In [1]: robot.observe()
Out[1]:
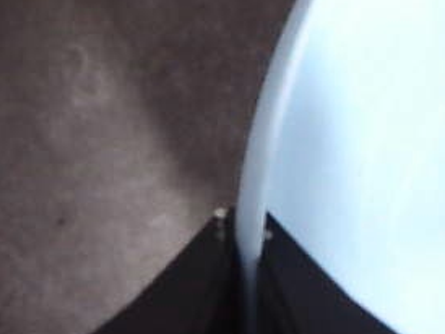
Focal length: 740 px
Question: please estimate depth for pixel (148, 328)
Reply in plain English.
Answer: Somewhere near 9.2 cm.

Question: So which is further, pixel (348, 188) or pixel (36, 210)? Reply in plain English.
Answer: Pixel (36, 210) is the more distant one.

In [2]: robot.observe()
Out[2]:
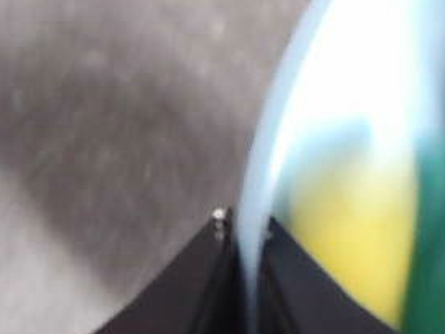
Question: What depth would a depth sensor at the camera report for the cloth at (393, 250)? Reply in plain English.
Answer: Somewhere near 15.9 cm.

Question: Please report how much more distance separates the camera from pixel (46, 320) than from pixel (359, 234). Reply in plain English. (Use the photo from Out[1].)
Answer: Roughly 8.8 cm.

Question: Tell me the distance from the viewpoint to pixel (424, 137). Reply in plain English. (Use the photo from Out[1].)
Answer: Approximately 17.1 cm.

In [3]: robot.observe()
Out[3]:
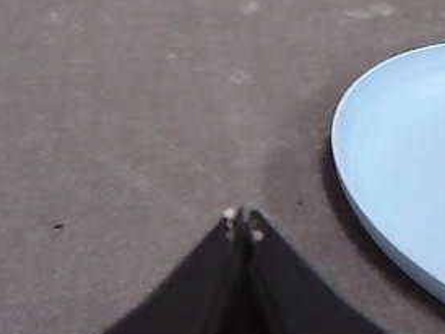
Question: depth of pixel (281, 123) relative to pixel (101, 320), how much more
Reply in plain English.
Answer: Pixel (281, 123) sits 9.6 cm further back.

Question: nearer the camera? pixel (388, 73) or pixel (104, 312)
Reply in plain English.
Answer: Pixel (104, 312) is nearer the lens.

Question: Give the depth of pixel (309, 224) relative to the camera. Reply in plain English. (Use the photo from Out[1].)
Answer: The camera is 15.5 cm from pixel (309, 224).

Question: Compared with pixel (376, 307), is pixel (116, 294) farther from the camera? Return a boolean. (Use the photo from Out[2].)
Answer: true

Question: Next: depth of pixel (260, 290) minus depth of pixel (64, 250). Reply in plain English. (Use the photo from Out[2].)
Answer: Something like -13.5 cm.

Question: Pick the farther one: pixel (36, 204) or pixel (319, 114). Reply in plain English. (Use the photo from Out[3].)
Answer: Farther: pixel (319, 114)

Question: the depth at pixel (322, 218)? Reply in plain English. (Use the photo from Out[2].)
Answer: Its depth is about 14.5 cm.

